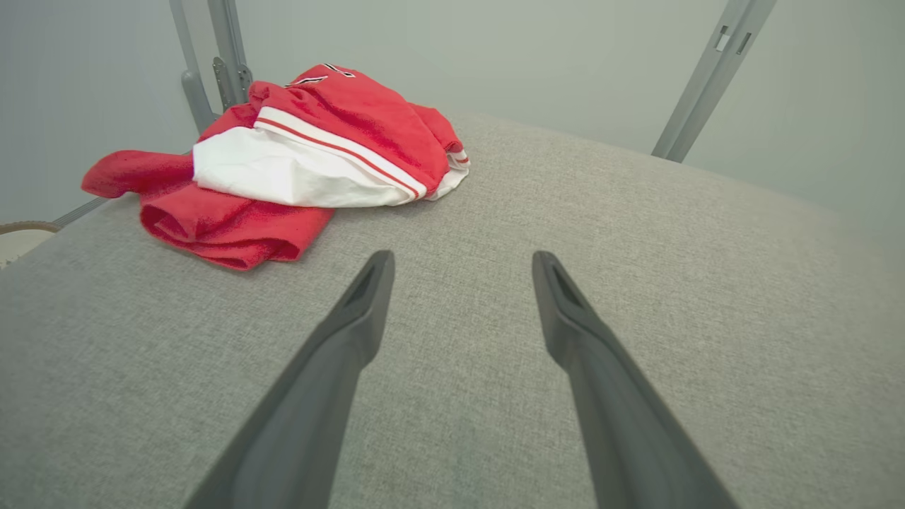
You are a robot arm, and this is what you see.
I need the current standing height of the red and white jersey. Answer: 1.6 in.
